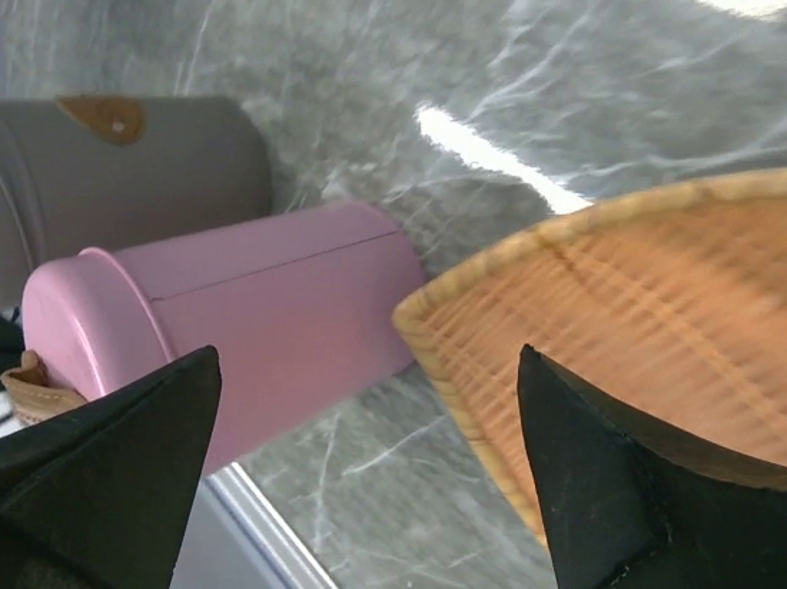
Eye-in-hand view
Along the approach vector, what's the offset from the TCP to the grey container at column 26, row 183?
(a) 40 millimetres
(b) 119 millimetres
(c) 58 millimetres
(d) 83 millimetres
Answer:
(b)
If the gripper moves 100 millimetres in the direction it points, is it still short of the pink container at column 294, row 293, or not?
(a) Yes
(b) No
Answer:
(b)
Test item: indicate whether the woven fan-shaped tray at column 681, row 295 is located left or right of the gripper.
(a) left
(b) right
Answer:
(b)
